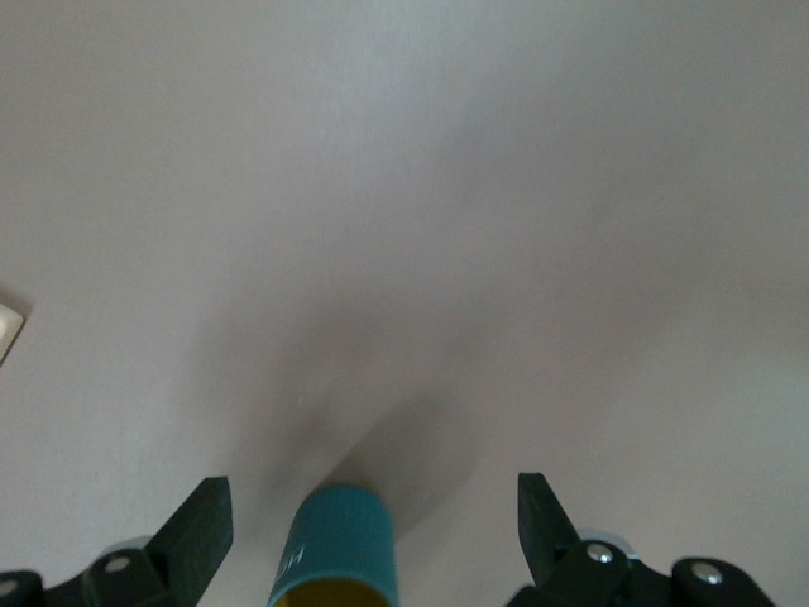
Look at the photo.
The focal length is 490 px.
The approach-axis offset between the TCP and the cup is 10 centimeters.
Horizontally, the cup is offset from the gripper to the left.
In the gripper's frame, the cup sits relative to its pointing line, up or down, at 9 centimeters down.
